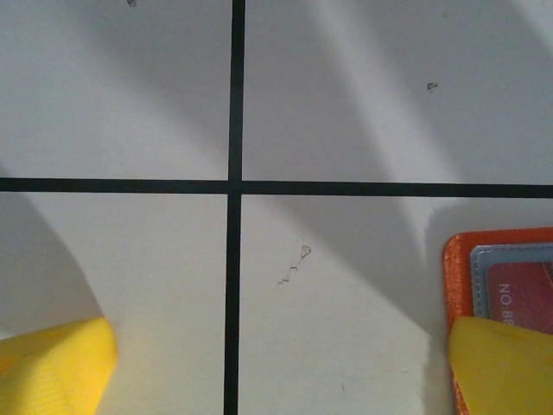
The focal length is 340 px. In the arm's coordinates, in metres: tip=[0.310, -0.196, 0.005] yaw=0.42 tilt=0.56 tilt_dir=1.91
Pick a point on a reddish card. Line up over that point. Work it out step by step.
Reddish card: at (521, 285)
Going straight down, the gripper lands at: (279, 332)
Offset right in the picture ≈ 0.067 m
Offset up in the picture ≈ 0.014 m
Picture right, in the arm's axes = (cos(yaw), sin(yaw)) = (cos(0.42), sin(0.42)) = (0.913, 0.408)
Picture up, in the arm's axes = (-sin(yaw), cos(yaw)) = (-0.408, 0.913)
Move = offset right · picture right + offset up · picture up = 0.067 · (0.913, 0.408) + 0.014 · (-0.408, 0.913) = (0.055, 0.040) m
Goal = tip + move = (0.310, -0.196) + (0.055, 0.040) = (0.365, -0.156) m
Length of the move = √(0.055² + 0.040²) = 0.068 m
Lined up before moving (within 0.02 m)? 0.068 ≥ 0.02, so no
